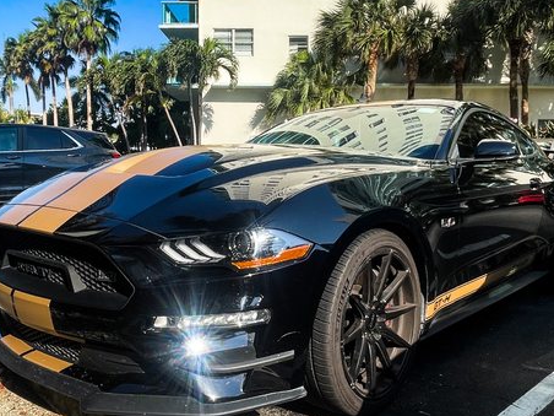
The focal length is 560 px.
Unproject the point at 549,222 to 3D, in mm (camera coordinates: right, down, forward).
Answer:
(1969, 105, 4081)

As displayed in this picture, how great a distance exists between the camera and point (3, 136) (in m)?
8.34

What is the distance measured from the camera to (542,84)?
24.6 metres

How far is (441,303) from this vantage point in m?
2.85

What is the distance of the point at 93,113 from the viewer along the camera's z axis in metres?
47.4

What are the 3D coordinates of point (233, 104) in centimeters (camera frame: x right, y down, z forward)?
(-197, -466, 2503)

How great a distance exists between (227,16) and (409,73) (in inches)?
332

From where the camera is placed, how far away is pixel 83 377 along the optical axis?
6.54 ft

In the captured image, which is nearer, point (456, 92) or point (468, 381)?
point (468, 381)

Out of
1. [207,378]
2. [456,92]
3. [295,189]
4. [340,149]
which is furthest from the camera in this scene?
[456,92]

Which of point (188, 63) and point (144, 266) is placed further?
point (188, 63)

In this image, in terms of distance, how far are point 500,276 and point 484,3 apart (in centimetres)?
1998

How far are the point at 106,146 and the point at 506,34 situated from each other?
17.6 m

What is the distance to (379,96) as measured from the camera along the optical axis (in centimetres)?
2475

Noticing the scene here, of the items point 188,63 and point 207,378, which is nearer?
point 207,378

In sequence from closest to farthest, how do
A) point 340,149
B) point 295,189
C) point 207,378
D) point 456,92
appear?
point 207,378
point 295,189
point 340,149
point 456,92

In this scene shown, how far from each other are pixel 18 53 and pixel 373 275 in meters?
53.3

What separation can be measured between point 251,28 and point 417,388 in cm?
2367

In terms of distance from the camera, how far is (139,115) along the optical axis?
4291 centimetres

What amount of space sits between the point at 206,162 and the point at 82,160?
674 centimetres

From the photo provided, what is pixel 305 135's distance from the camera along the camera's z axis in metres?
3.81

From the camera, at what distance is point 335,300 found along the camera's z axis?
2142 millimetres

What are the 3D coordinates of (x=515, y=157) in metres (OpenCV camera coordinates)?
(1.55, -0.33, 3.65)
